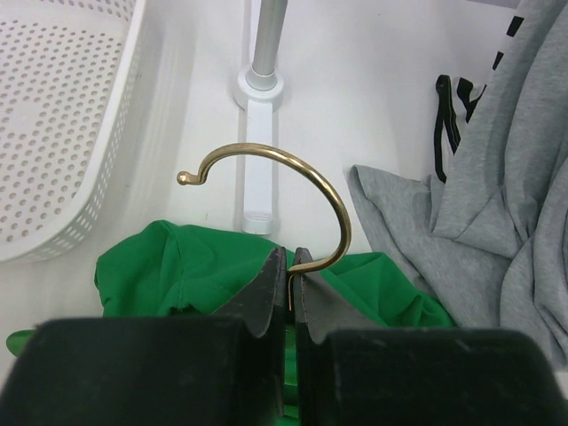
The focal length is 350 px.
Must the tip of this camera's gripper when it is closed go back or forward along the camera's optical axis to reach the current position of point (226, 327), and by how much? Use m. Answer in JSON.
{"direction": "back", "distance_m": 0.113}

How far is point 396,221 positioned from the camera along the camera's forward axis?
1.222 ft

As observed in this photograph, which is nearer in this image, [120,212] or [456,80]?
[120,212]

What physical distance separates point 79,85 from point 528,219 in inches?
19.13

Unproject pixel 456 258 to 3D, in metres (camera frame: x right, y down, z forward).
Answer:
(0.174, 0.047, 0.357)

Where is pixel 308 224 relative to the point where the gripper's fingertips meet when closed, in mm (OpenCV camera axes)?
(20, -7, 219)

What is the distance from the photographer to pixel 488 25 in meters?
0.563

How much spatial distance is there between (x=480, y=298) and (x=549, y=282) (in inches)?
2.27

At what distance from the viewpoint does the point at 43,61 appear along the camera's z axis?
38.5cm

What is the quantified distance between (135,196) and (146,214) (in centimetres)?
2.3

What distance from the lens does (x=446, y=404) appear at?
2.9cm

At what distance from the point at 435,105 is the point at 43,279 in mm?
493

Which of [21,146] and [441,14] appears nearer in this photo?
[21,146]

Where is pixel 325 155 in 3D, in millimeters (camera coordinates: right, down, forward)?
(43, -68, 407)

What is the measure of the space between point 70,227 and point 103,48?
0.256 m

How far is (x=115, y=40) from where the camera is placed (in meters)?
0.415

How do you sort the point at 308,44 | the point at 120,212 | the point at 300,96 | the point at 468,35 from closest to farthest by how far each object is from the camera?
the point at 120,212, the point at 300,96, the point at 308,44, the point at 468,35

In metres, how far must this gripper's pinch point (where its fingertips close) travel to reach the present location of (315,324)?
0.076

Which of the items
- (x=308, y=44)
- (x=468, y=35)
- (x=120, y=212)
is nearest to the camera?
(x=120, y=212)

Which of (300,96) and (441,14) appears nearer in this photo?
(300,96)

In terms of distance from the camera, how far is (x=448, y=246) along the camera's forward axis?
36.0 cm

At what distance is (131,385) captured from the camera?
0.031 metres

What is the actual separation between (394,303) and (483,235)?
0.371 feet

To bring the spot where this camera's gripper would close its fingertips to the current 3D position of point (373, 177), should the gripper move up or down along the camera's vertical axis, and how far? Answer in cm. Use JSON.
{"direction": "up", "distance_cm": 5.9}

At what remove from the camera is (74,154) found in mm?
349

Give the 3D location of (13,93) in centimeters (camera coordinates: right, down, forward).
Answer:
(-29.3, -12.8, 36.5)

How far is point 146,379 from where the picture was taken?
31mm
